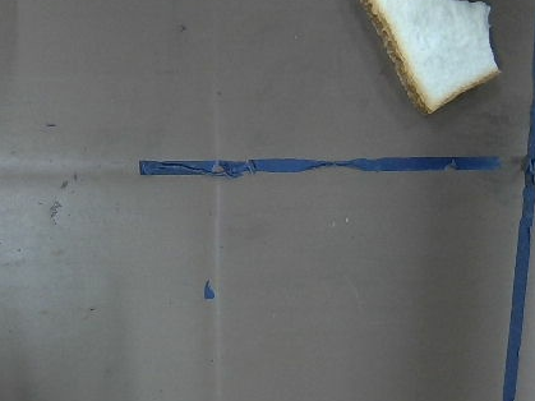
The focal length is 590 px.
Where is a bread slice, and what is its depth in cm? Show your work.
Position in the image: (434, 32)
Opposite edges: (385, 47), (473, 2)
Size in the image = √((473 - 385)² + (47 - 2)²) = 99 px
Physical size ≈ 6.5 cm
Depth = focal length × physical size / size in the image = 590 × 6.5 / 99 = 38.7 cm
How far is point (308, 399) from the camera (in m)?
0.476
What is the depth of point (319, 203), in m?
0.447
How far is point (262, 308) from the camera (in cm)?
46.2
